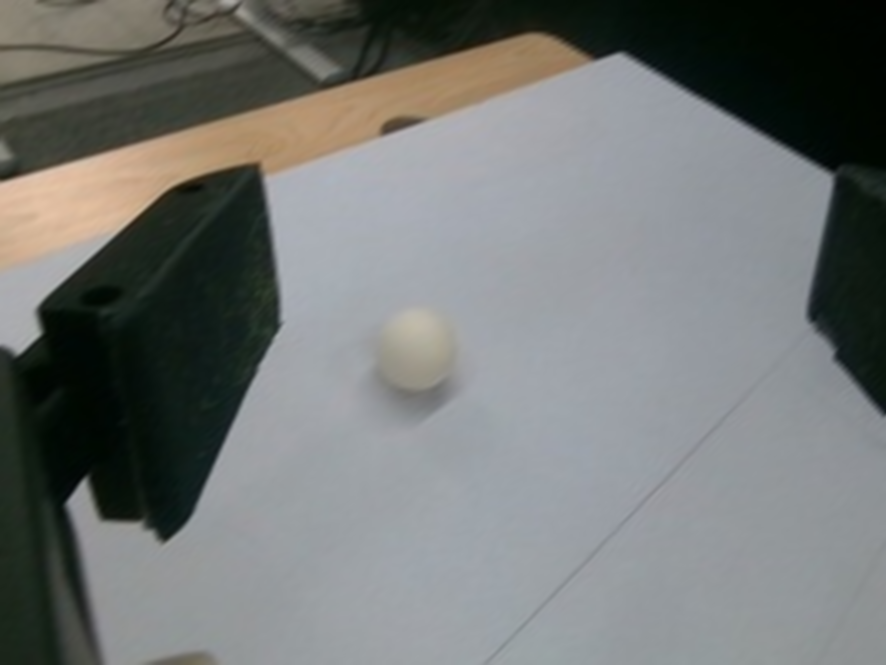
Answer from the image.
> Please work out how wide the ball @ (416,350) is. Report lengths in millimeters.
37 mm
